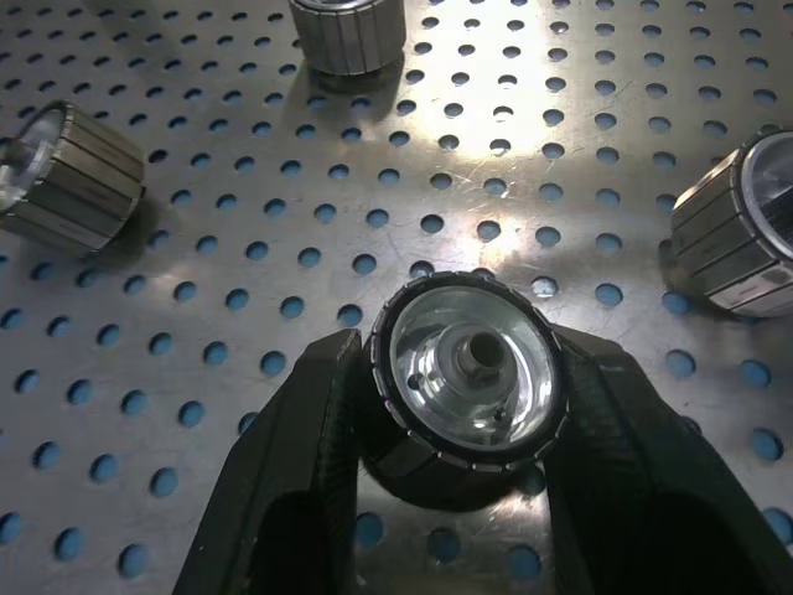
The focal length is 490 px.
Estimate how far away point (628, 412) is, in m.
0.069
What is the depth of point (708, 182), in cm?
11.0
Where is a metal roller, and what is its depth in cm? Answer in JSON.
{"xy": [70, 172], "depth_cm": 11.8}
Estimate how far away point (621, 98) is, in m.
0.151
